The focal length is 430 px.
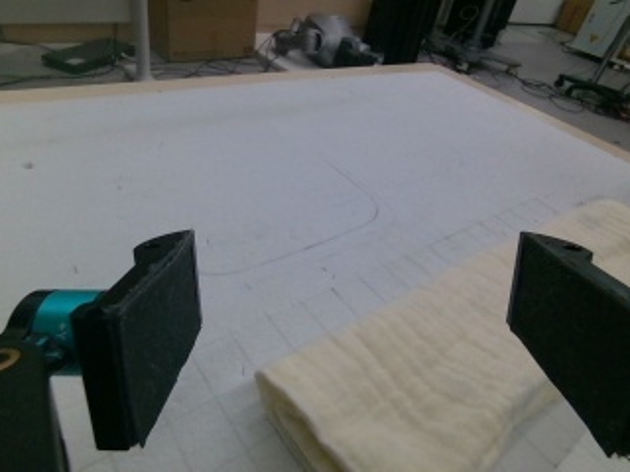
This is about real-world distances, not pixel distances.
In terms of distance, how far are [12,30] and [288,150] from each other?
2416mm

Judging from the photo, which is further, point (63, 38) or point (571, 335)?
point (63, 38)

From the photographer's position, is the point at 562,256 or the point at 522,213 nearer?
the point at 562,256

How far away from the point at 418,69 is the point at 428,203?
363 mm

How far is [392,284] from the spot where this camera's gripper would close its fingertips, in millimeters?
128

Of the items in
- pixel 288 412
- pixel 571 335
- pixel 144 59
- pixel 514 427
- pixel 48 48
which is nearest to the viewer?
pixel 571 335

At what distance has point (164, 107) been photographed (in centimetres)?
35.5

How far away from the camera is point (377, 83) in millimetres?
504

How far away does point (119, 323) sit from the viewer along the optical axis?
0.208 ft

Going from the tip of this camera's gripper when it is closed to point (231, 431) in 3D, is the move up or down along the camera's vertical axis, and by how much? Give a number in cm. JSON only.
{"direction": "down", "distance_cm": 6.5}

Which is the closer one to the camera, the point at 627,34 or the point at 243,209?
the point at 243,209

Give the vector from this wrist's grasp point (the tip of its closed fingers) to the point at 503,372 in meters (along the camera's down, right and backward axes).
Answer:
(0.051, 0.071, -0.067)

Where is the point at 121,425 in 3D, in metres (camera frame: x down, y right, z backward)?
(0.029, -0.030, -0.066)

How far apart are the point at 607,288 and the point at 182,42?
2498mm

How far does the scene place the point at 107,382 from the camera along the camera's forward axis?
64 millimetres

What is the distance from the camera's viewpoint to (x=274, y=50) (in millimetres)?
2555

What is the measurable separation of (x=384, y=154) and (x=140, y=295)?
1.021 feet

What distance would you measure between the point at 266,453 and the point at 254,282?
0.09 metres

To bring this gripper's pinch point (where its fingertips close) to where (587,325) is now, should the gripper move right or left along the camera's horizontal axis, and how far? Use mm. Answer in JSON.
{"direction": "right", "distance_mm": 39}

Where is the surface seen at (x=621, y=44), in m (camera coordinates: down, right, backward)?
(-1.623, 2.587, -3.593)

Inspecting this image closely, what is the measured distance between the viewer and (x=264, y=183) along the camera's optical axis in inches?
11.43

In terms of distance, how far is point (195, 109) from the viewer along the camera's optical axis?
14.32 inches

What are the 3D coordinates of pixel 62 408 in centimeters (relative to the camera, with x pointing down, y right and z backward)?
(6.2, -9.1, -15.3)

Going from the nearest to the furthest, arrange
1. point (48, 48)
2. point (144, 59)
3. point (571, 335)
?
1. point (571, 335)
2. point (144, 59)
3. point (48, 48)

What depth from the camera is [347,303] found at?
0.714 feet

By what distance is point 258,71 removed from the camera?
236.0 centimetres

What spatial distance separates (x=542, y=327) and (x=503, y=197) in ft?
0.89
